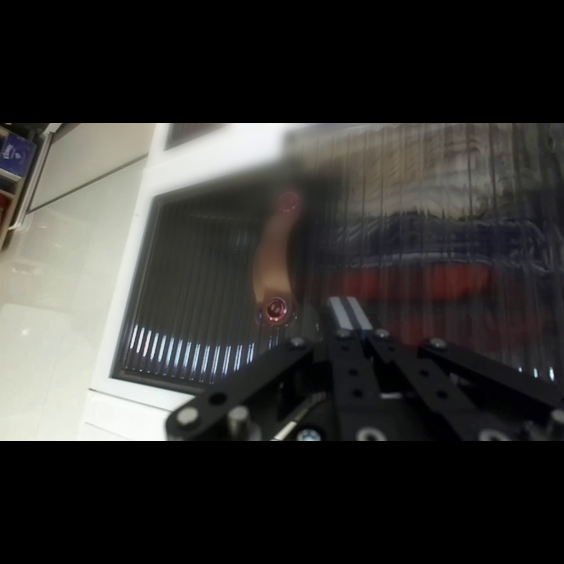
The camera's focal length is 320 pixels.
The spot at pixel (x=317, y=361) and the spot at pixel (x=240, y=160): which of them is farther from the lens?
the spot at pixel (x=240, y=160)
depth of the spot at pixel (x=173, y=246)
13.7 inches
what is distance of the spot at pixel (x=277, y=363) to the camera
4.2 inches
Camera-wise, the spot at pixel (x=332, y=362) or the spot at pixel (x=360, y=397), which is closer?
the spot at pixel (x=360, y=397)
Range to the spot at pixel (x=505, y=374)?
4.1 inches
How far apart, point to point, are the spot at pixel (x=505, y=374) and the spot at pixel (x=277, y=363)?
2.9 inches
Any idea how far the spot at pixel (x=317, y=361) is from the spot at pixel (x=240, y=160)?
10.3 inches
